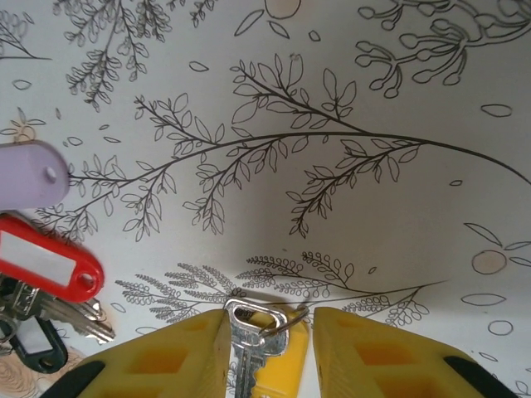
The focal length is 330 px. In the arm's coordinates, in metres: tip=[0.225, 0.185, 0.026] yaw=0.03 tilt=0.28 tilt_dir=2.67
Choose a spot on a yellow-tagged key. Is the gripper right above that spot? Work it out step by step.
Yellow-tagged key: pixel (247, 327)
Where the gripper would land: (282, 291)
Error right in the picture ≈ -0.012 m
Error up in the picture ≈ -0.016 m
Picture right, in the arm's axes = (cos(yaw), sin(yaw)) = (cos(0.03), sin(0.03)) = (1.000, 0.030)
Picture up, in the arm's axes = (-sin(yaw), cos(yaw)) = (-0.030, 1.000)
Move = error right · picture right + error up · picture up = -0.012 · (1.000, 0.030) + (-0.016) · (-0.030, 1.000) = (-0.012, -0.016) m
Goal = tip + move = (0.225, 0.185) + (-0.012, -0.016) = (0.213, 0.169) m
Distance to move = √((-0.012)² + (-0.016)²) = 0.02000 m
Lined up (within 0.02 m)? 0.02000 ≥ 0.02, so no
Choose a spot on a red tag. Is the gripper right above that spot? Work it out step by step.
Red tag: pixel (50, 265)
Where the gripper would land: (282, 291)
Error right in the picture ≈ -0.089 m
Error up in the picture ≈ 0.003 m
Picture right, in the arm's axes = (cos(yaw), sin(yaw)) = (cos(0.03), sin(0.03)) = (1.000, 0.030)
Picture up, in the arm's axes = (-sin(yaw), cos(yaw)) = (-0.030, 1.000)
Move = error right · picture right + error up · picture up = -0.089 · (1.000, 0.030) + 0.003 · (-0.030, 1.000) = (-0.089, 0.000) m
Goal = tip + move = (0.225, 0.185) + (-0.089, 0.000) = (0.136, 0.185) m
Distance to move = √((-0.089)² + 0.000²) = 0.089 m
Lined up (within 0.02 m)? 0.089 ≥ 0.02, so no
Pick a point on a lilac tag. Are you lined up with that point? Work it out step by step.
Lilac tag: pixel (29, 174)
Where the gripper would land: (282, 291)
Error right in the picture ≈ -0.091 m
Error up in the picture ≈ 0.038 m
Picture right, in the arm's axes = (cos(yaw), sin(yaw)) = (cos(0.03), sin(0.03)) = (1.000, 0.030)
Picture up, in the arm's axes = (-sin(yaw), cos(yaw)) = (-0.030, 1.000)
Move = error right · picture right + error up · picture up = -0.091 · (1.000, 0.030) + 0.038 · (-0.030, 1.000) = (-0.092, 0.035) m
Goal = tip + move = (0.225, 0.185) + (-0.092, 0.035) = (0.133, 0.220) m
Distance to move = √((-0.092)² + 0.035²) = 0.098 m
Lined up (within 0.02 m)? 0.098 ≥ 0.02, so no
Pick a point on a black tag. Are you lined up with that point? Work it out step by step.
Black tag: pixel (33, 344)
Where the gripper would land: (282, 291)
Error right in the picture ≈ -0.110 m
Error up in the picture ≈ -0.040 m
Picture right, in the arm's axes = (cos(yaw), sin(yaw)) = (cos(0.03), sin(0.03)) = (1.000, 0.030)
Picture up, in the arm's axes = (-sin(yaw), cos(yaw)) = (-0.030, 1.000)
Move = error right · picture right + error up · picture up = -0.110 · (1.000, 0.030) + (-0.040) · (-0.030, 1.000) = (-0.109, -0.043) m
Goal = tip + move = (0.225, 0.185) + (-0.109, -0.043) = (0.116, 0.142) m
Distance to move = √((-0.109)² + (-0.043)²) = 0.117 m
Lined up (within 0.02 m)? 0.117 ≥ 0.02, so no
